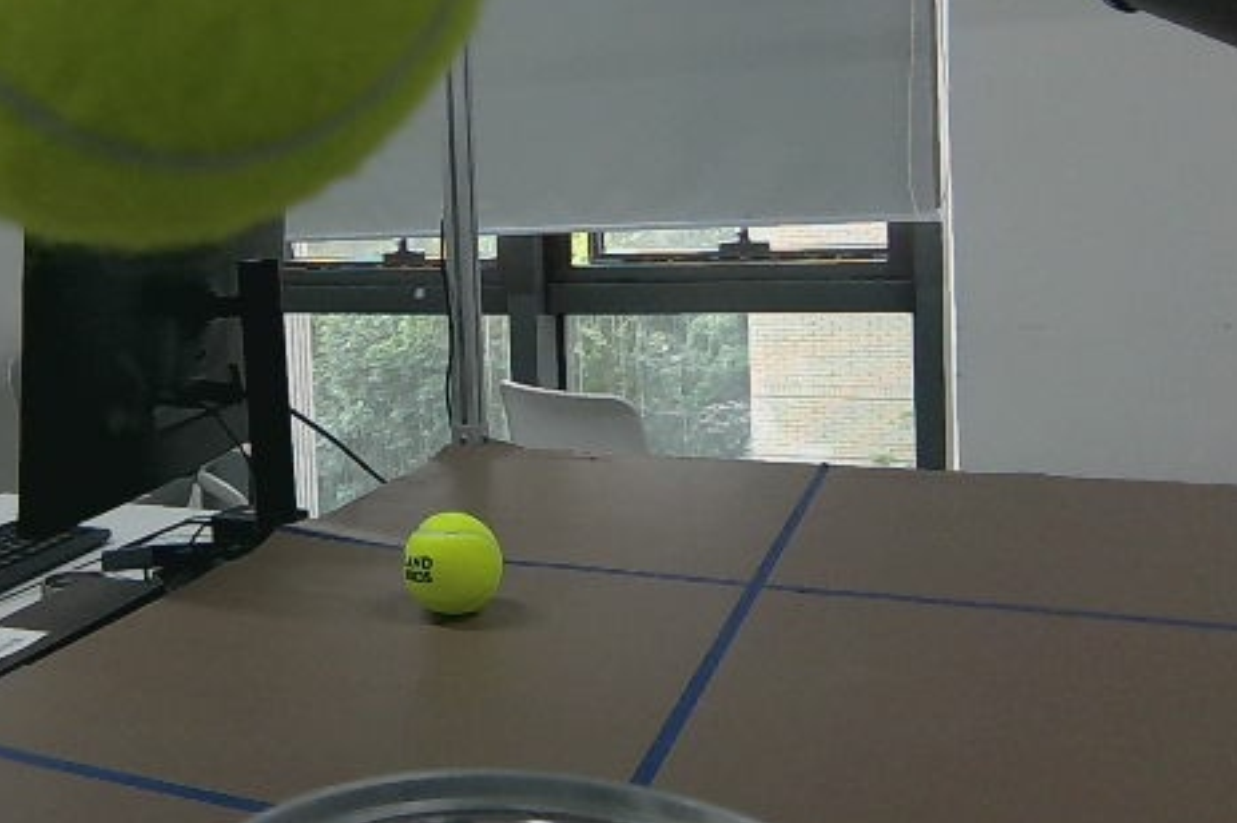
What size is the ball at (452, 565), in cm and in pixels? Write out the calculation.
Actual size: about 6.6 cm
Edges: (452, 514), (452, 613)
Size in pixels = 613 - 514 = 99 px
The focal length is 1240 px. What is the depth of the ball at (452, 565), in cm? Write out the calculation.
Depth = focal length * actual size / size in pixels = 1240 * 6.6 / 99 = 82.7 cm
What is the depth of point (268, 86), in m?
0.114
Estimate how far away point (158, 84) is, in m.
0.111
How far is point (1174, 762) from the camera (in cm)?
59.9
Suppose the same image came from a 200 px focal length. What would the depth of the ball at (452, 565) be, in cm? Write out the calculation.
Depth = focal length * actual size / size in pixels = 200 * 6.6 / 99 = 13.3 cm
